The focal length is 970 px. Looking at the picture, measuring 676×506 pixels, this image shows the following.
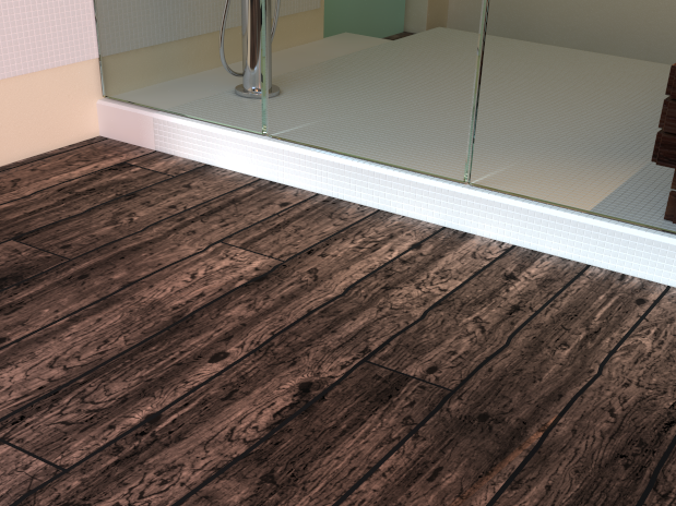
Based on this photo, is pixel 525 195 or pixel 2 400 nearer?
pixel 2 400

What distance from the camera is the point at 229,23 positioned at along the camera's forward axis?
287 cm

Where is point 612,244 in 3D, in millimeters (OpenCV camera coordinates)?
(694, -21, 2414)

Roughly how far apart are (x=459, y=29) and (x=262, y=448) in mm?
1253

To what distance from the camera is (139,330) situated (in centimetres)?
211

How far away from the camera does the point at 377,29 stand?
102 inches

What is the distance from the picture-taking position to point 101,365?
1.98 meters

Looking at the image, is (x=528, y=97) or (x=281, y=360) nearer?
(x=281, y=360)

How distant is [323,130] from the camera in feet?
9.26

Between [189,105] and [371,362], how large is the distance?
1.38 metres

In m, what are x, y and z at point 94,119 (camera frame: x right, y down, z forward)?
(-0.81, -0.44, 3.29)

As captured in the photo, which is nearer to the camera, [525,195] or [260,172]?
[525,195]

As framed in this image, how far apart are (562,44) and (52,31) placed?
1595 mm

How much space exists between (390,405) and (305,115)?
1.21 meters

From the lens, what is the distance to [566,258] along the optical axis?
2504 millimetres

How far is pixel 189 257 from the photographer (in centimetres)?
245

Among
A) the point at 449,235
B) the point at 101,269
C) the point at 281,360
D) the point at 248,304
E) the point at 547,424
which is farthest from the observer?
the point at 449,235

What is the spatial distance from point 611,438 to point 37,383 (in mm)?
1105

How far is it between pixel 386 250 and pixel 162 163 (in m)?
0.93

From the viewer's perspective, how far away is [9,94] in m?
2.98

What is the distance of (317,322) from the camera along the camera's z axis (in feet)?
7.09

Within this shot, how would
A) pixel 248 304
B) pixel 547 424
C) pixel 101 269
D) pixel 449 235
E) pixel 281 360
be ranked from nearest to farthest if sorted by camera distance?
pixel 547 424
pixel 281 360
pixel 248 304
pixel 101 269
pixel 449 235

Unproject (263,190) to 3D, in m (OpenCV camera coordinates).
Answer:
(-0.22, -0.19, 2.90)
